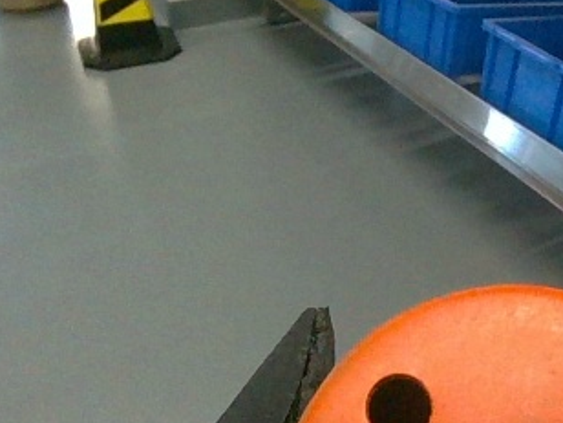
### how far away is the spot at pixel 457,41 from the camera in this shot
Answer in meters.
About 1.55 meters.

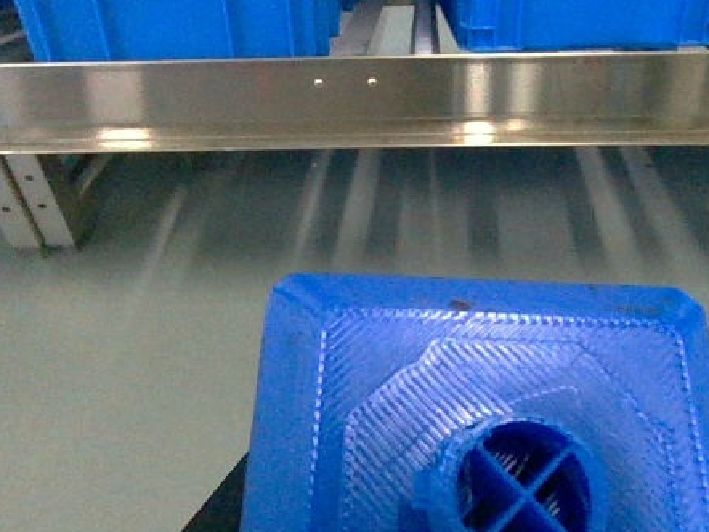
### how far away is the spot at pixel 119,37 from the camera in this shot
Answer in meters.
About 0.72 meters.

